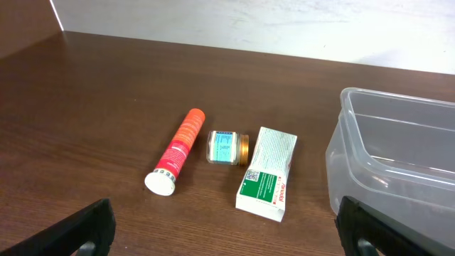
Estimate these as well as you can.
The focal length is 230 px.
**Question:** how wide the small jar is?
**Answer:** The small jar: about 50 millimeters.

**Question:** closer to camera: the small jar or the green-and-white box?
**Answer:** The green-and-white box is the nearer one.

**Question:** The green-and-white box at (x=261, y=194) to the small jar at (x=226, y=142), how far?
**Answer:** That's roughly 76 millimeters.

